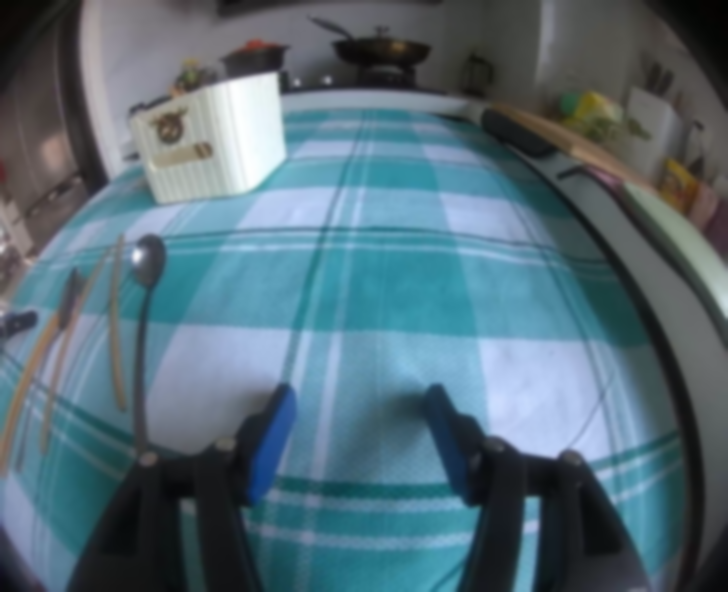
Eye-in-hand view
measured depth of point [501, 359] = 132 millimetres
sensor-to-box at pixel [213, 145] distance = 206 millimetres
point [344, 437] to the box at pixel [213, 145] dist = 268 millimetres
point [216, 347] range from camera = 139 millimetres
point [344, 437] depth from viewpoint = 111 millimetres
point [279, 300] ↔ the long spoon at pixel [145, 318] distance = 100 millimetres
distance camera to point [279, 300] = 160 millimetres
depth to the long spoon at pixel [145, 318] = 152 millimetres
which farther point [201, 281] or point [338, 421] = point [201, 281]
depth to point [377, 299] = 159 millimetres
